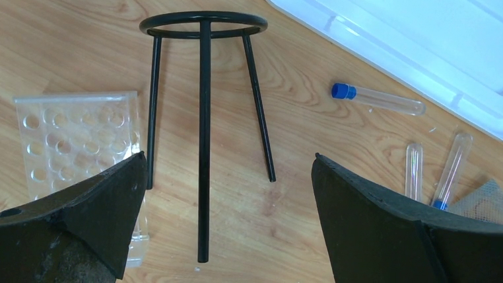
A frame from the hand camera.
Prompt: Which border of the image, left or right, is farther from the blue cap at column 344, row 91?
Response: Left.

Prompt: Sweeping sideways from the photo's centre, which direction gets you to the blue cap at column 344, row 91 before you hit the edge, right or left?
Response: Right.

